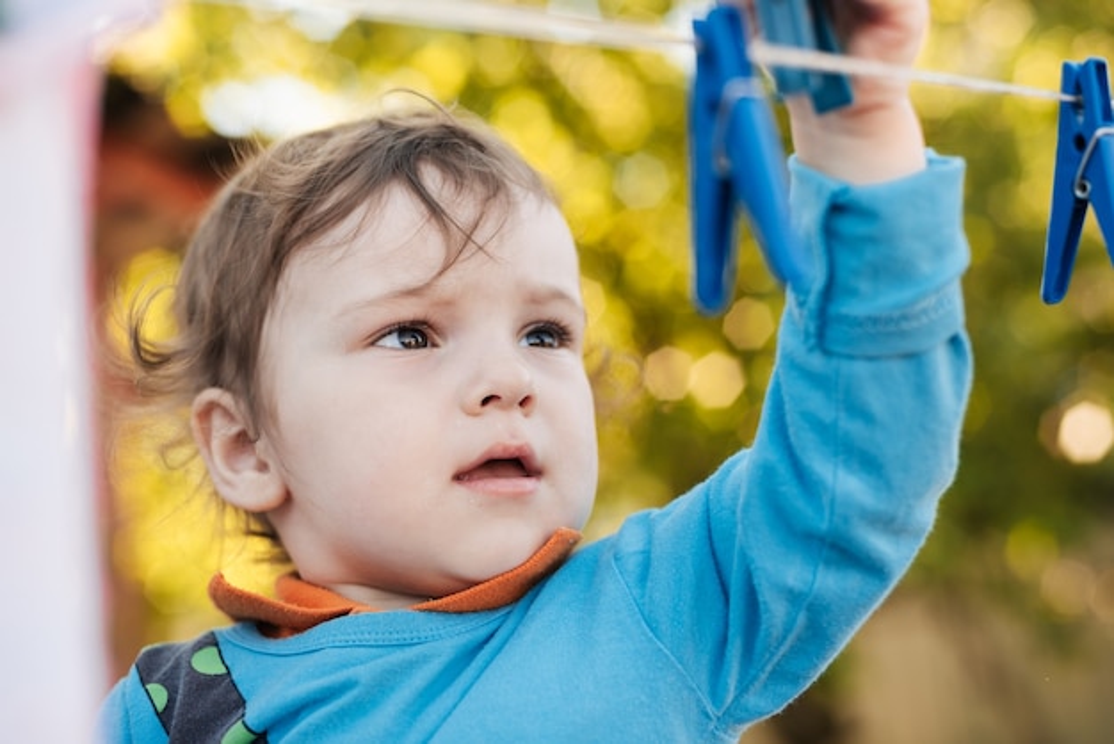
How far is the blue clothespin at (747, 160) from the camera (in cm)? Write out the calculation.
Edge pixels: (716, 5), (723, 309)
Real size ≈ 6.9 cm
Apparent size = √((723 - 716)² + (309 - 5)²) = 304 px
Focal length ≈ 2380 px
Distance from the camera = focal length × real size / apparent size = 2380 × 6.9 / 304 = 54.0 cm
